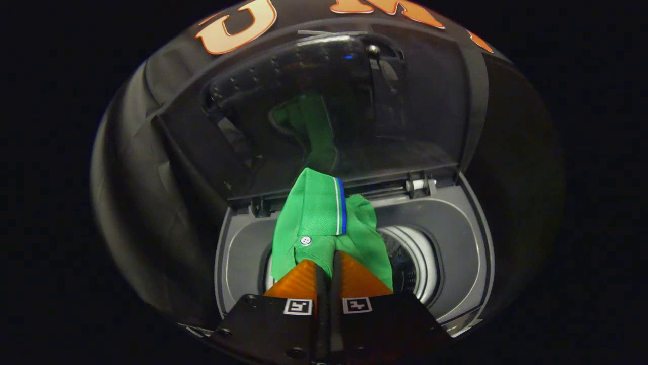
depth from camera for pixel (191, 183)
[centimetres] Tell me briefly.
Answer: It's 48.1 centimetres away.
